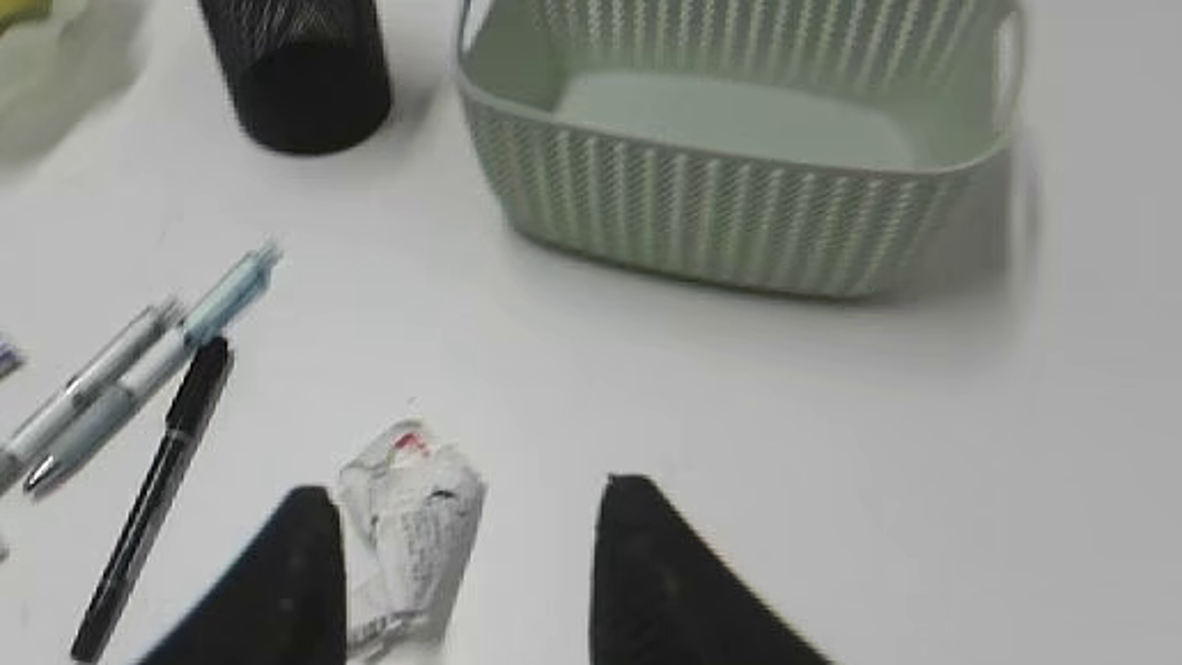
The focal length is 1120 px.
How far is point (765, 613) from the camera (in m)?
0.092
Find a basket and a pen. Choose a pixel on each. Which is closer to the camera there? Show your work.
Basket: at (735, 97), depth ≈ 52.6 cm
Pen: at (193, 402), depth ≈ 43.7 cm
Comparison: 43.7 < 52.6
Answer: pen
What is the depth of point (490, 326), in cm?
45.8
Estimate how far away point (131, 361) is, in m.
0.459
